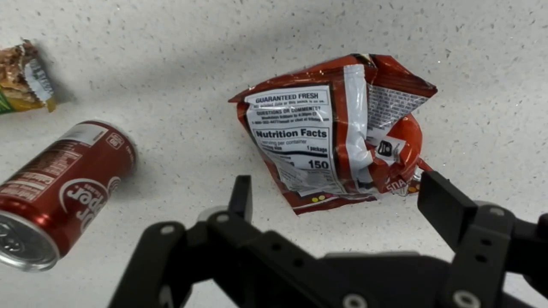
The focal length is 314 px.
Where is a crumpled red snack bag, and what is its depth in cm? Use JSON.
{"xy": [308, 140], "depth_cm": 18.9}
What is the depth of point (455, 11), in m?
0.19
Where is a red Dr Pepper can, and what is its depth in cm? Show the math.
Location: (72, 180)
Edge pixels: (23, 166), (91, 221)
Apparent size = √((91 − 23)² + (221 − 166)²) = 87 px
True size ≈ 5.5 cm
Depth = focal length × true size ÷ apparent size = 314 × 5.5 ÷ 87 = 19.9 cm
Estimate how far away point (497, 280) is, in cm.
7.8
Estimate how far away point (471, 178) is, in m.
0.25
